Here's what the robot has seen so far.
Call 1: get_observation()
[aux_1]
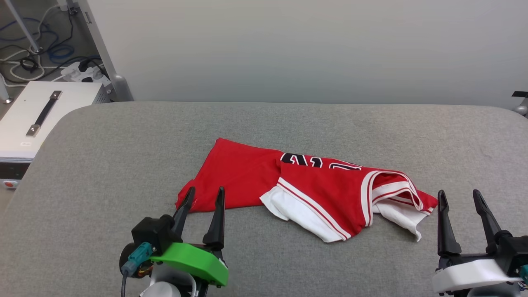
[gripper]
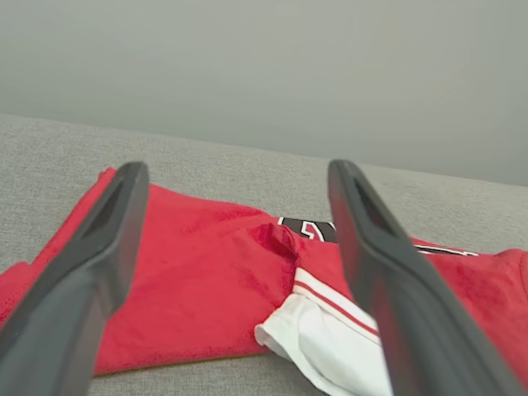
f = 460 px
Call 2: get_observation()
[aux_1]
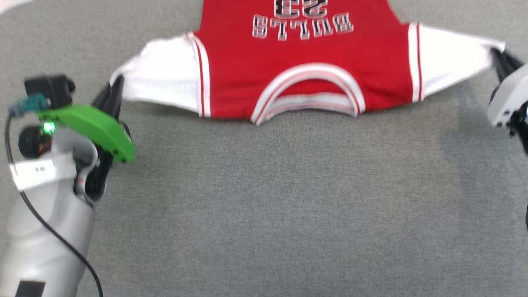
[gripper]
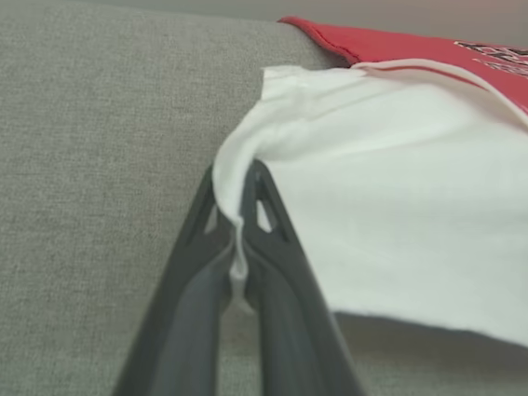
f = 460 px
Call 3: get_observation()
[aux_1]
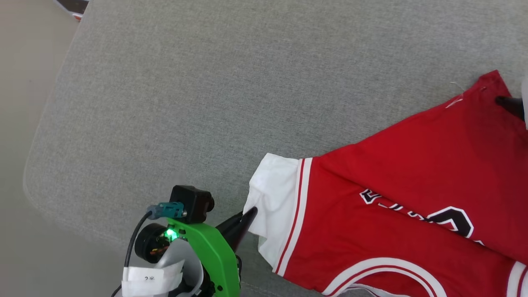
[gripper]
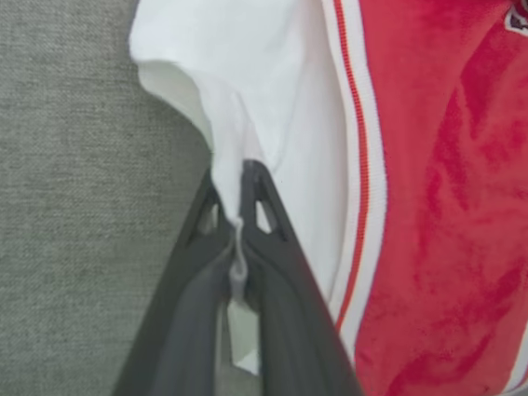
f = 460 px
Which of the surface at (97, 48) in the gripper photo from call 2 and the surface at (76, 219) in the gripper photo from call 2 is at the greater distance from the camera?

Between the surface at (76, 219) in the gripper photo from call 2 and the surface at (97, 48) in the gripper photo from call 2, the one that lies farther from the camera is the surface at (97, 48) in the gripper photo from call 2.

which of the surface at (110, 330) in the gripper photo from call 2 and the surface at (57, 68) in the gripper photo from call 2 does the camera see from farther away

For the surface at (110, 330) in the gripper photo from call 2 versus the surface at (57, 68) in the gripper photo from call 2, the deeper object is the surface at (57, 68) in the gripper photo from call 2.

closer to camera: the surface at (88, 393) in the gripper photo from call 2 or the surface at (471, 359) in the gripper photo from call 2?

Comparing the surface at (88, 393) in the gripper photo from call 2 with the surface at (471, 359) in the gripper photo from call 2, the nearer to the camera is the surface at (88, 393) in the gripper photo from call 2.

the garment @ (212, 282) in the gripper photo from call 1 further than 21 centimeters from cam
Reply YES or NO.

YES

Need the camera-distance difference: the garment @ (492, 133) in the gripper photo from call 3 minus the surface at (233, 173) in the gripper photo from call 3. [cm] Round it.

With the surface at (233, 173) in the gripper photo from call 3 set to zero depth, the garment @ (492, 133) in the gripper photo from call 3 sits at 9 centimeters.

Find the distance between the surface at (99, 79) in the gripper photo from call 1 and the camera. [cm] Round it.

The surface at (99, 79) in the gripper photo from call 1 has a depth from the camera of 64 centimeters.

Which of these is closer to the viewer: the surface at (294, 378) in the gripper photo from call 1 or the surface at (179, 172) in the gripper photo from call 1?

Of the surface at (179, 172) in the gripper photo from call 1 and the surface at (294, 378) in the gripper photo from call 1, the one nearer the lens is the surface at (294, 378) in the gripper photo from call 1.

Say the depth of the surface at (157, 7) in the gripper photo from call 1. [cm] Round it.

The distance between the camera and the surface at (157, 7) in the gripper photo from call 1 comes out to 59 centimeters.

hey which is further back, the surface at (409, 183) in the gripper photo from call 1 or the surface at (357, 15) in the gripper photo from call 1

Of the surface at (409, 183) in the gripper photo from call 1 and the surface at (357, 15) in the gripper photo from call 1, the one sitting further away is the surface at (357, 15) in the gripper photo from call 1.

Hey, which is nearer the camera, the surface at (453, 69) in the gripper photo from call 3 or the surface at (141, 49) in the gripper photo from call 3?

In the comparison between the surface at (453, 69) in the gripper photo from call 3 and the surface at (141, 49) in the gripper photo from call 3, the closer to the camera is the surface at (141, 49) in the gripper photo from call 3.

